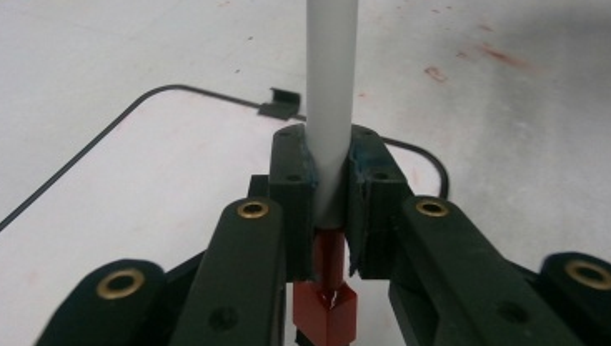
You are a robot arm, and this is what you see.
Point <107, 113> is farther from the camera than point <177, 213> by 0.05 metres.
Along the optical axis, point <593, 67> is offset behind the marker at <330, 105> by 0.14 metres.
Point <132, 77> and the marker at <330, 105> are 0.18 metres apart.
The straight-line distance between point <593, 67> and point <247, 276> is 0.25 metres.
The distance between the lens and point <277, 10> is 0.26 metres.
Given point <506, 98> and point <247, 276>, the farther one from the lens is point <506, 98>.
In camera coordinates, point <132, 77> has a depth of 0.21 metres.
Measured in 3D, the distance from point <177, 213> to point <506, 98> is 0.17 metres.
